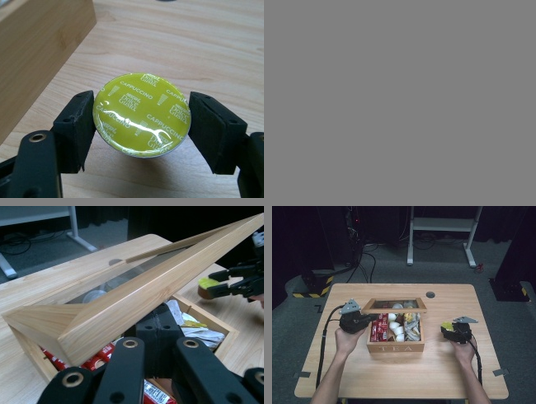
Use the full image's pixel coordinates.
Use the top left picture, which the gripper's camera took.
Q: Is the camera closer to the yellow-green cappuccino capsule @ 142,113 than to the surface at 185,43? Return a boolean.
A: True
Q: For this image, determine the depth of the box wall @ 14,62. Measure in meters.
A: 0.136
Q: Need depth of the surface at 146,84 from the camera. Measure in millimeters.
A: 94
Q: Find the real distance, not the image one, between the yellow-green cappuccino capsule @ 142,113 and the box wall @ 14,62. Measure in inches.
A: 4.6
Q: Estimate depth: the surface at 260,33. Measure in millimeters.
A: 215
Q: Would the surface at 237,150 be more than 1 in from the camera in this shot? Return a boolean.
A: True
